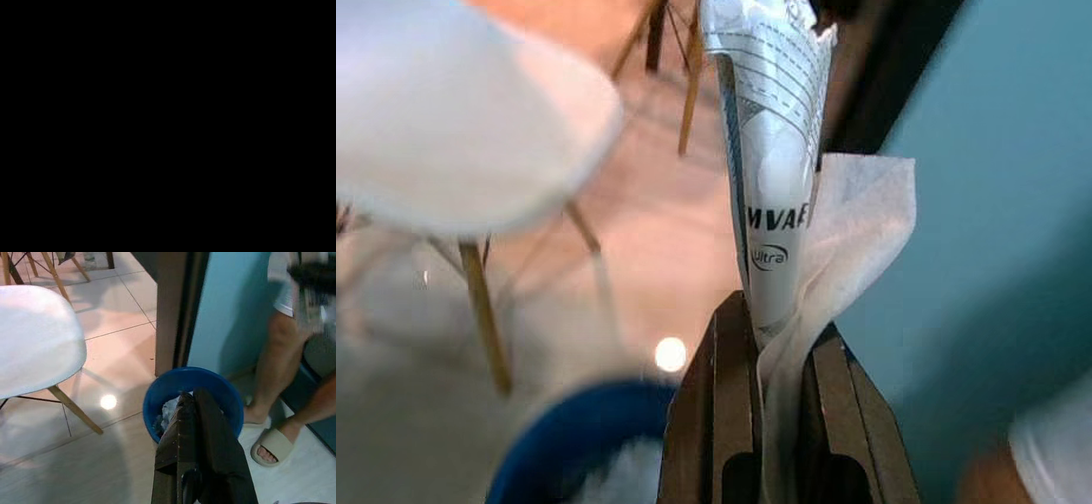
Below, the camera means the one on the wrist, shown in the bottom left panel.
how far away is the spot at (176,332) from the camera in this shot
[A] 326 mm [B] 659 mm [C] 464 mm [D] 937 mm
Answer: B
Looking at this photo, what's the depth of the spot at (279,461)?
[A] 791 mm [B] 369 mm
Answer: A
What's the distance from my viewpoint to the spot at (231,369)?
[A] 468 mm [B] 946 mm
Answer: B
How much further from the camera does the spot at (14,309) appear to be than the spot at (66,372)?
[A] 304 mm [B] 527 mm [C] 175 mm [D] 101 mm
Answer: D
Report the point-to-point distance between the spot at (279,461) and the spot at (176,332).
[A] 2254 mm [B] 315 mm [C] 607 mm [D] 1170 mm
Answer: C
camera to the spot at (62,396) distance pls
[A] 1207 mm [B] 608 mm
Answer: B
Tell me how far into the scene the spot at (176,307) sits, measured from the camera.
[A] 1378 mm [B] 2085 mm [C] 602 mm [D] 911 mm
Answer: C
